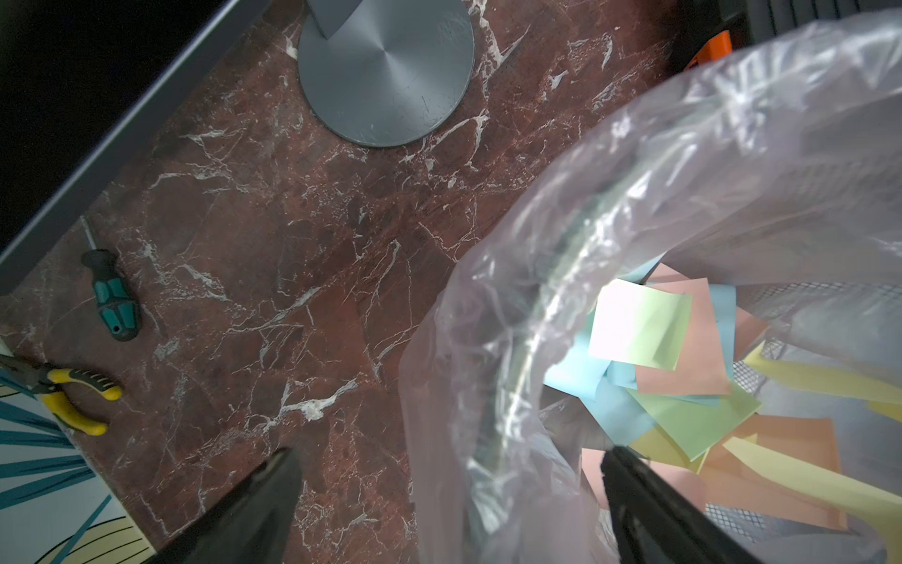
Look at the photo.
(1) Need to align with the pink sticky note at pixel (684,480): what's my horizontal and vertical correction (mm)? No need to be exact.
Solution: Right 149 mm, down 109 mm
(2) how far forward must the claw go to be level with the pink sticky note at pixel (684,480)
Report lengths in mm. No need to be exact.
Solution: 63 mm
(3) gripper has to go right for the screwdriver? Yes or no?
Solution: No
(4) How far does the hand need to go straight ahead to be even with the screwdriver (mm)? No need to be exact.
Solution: 227 mm
